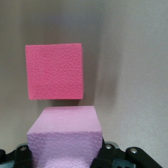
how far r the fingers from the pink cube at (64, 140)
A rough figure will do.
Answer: roughly 61mm
